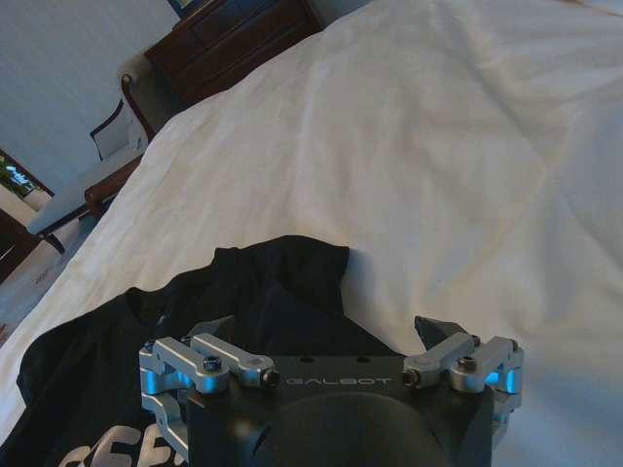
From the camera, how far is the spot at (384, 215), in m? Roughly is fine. Approximately 0.38 metres.
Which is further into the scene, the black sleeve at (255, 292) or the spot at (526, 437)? Looks like the black sleeve at (255, 292).
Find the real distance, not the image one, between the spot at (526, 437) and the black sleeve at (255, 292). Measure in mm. About 271 millimetres.
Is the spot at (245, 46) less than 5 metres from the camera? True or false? true
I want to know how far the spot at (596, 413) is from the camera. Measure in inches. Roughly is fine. Looks like 7 inches.
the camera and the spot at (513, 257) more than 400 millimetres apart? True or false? false
